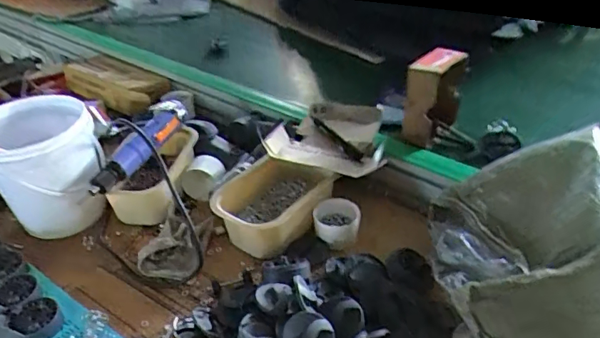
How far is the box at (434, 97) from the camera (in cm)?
76.2
